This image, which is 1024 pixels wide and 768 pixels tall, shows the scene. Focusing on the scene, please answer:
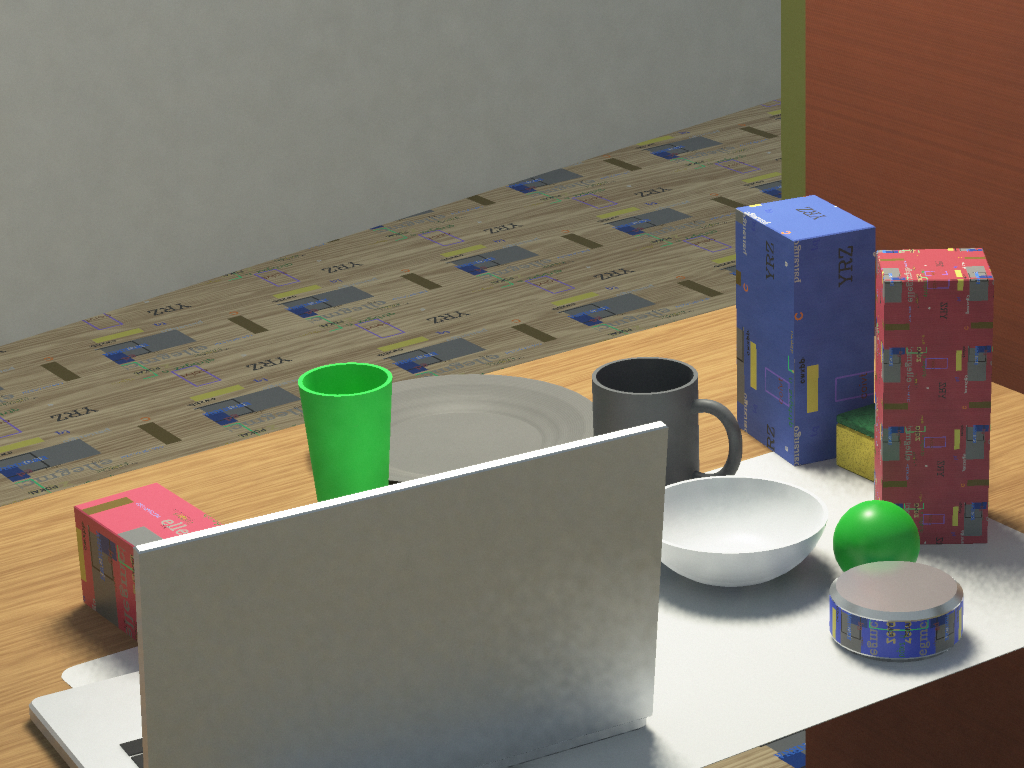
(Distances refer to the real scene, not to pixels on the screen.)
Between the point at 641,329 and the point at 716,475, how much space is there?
2.879 metres

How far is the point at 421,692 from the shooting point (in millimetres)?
1561

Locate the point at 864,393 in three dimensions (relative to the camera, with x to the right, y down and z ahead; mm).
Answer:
(262, 7, 2035)

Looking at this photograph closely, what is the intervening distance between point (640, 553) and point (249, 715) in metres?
0.251

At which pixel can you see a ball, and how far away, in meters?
(875, 535), 1.801 meters

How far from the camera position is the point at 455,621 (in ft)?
5.089

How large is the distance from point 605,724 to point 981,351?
39.7cm

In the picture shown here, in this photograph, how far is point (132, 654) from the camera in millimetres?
1780

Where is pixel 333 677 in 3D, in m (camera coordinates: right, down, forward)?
(-0.099, 0.163, 1.526)

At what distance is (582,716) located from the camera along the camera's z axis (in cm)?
162.9

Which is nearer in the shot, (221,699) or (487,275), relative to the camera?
(221,699)

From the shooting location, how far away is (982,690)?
7.733 ft

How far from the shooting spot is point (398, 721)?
156.2 centimetres

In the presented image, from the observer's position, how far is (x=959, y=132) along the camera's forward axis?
2217 mm

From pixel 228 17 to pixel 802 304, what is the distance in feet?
10.541

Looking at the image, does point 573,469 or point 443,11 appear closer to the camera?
point 573,469

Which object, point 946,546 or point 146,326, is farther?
point 146,326

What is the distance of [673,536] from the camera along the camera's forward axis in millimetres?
1889
